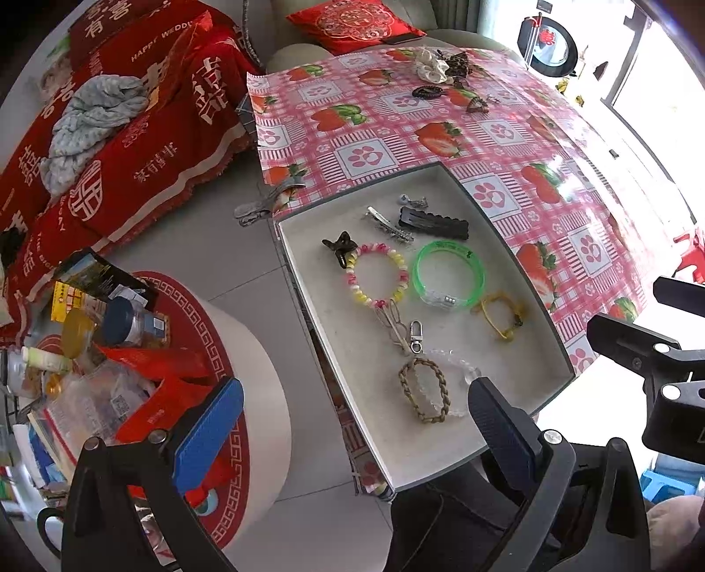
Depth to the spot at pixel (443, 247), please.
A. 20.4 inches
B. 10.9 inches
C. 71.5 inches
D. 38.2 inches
B
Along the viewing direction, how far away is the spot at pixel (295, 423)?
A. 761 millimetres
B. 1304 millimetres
A
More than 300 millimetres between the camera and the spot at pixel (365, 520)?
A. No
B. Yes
B
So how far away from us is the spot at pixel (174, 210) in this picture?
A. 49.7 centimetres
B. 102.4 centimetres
B
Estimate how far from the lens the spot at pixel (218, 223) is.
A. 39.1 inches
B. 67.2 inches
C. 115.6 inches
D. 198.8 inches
A
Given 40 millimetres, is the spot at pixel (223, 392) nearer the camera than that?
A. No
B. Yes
A
